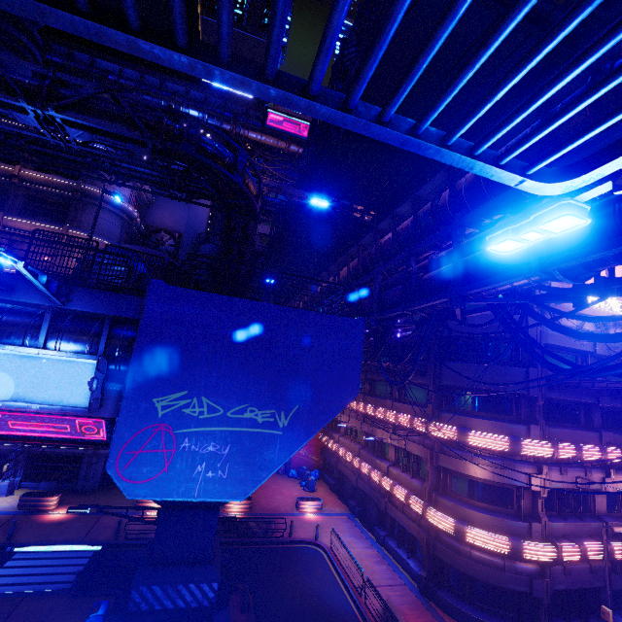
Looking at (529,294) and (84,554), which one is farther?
(84,554)

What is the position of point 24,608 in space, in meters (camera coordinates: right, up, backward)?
(-12.34, -12.84, -13.41)

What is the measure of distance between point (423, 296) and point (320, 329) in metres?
3.85

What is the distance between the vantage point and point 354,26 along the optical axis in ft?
22.9

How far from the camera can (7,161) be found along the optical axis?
30.0 meters

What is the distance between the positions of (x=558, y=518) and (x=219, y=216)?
5114cm

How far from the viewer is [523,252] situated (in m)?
7.36

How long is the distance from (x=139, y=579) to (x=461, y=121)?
50.0 feet

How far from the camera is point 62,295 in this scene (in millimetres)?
8836

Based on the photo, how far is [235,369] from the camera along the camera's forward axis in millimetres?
9859

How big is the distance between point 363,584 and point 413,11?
81.2 feet

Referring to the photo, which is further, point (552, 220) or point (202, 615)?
point (202, 615)

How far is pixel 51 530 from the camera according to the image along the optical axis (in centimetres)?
1928

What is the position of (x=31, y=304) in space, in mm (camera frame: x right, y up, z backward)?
(-8872, 201, -9875)

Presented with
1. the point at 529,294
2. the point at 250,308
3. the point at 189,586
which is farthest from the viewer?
the point at 189,586

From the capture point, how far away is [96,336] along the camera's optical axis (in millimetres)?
9312

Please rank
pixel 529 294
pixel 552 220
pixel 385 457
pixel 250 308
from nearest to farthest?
pixel 552 220, pixel 529 294, pixel 250 308, pixel 385 457

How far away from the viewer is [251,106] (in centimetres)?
4372

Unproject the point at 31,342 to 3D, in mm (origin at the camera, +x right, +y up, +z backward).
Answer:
(-7932, -897, -8828)

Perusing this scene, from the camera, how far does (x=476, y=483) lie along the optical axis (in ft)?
56.5

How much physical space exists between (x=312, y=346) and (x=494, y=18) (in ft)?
30.5

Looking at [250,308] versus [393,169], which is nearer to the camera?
[250,308]

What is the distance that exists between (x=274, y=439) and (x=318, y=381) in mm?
2304
